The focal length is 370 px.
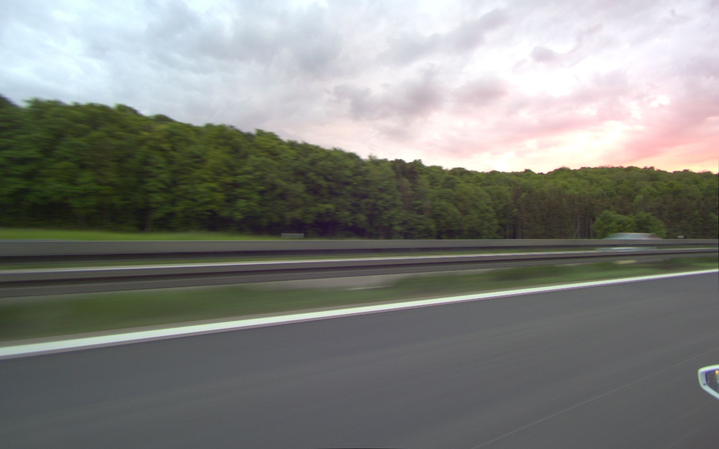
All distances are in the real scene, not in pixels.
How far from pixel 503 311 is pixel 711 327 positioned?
3.10 meters

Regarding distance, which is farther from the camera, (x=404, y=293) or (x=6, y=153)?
(x=6, y=153)

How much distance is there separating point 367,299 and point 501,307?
2.51m

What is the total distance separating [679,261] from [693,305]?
11210 millimetres

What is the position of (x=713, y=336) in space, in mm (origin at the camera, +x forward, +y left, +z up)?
(5259, -5018, -1502)

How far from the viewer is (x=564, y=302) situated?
7.47 metres

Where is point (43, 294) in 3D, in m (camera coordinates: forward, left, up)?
(4.94, 4.27, -0.86)

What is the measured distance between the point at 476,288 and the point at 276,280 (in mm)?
4952

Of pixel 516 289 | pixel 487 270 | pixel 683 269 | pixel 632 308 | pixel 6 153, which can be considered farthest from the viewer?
pixel 6 153

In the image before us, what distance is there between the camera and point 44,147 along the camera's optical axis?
260ft

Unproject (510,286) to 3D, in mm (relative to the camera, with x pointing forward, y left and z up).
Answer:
(9331, -3768, -1430)

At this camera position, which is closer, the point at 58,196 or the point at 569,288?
the point at 569,288

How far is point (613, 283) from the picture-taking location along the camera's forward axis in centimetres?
1026

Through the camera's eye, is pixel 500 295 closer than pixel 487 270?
Yes

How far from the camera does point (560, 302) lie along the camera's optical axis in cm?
745

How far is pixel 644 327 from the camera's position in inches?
227

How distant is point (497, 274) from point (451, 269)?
2782 millimetres

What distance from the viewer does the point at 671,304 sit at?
7.49 metres

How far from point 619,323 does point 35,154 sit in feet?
335

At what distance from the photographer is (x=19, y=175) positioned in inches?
3031

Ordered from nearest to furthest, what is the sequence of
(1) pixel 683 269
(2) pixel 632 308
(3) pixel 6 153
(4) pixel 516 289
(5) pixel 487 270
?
(2) pixel 632 308
(4) pixel 516 289
(5) pixel 487 270
(1) pixel 683 269
(3) pixel 6 153

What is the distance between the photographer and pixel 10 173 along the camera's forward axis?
7577 centimetres

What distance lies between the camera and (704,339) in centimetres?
520
